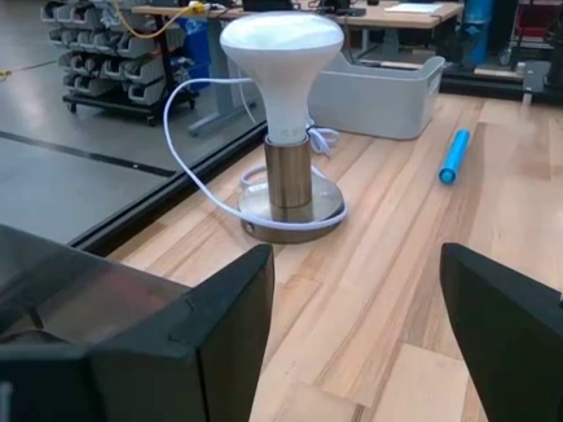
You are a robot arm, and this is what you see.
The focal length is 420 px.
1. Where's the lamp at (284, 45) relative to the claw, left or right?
left
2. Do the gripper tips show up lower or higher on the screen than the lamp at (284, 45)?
lower
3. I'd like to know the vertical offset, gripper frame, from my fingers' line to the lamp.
5.2 centimetres up
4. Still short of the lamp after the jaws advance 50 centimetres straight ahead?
no
